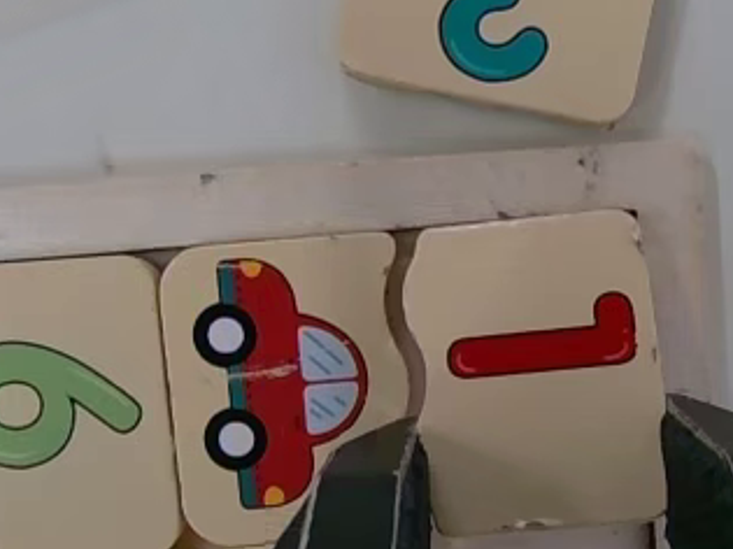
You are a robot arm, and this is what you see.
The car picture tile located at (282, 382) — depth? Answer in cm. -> around 10.5 cm
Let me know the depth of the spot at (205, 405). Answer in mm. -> around 106 mm
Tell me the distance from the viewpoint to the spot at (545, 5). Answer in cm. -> around 10.5 cm
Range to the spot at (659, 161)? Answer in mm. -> around 105 mm
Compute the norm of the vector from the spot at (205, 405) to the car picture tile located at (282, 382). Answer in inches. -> around 0.4 in
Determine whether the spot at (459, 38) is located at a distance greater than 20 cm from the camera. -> no
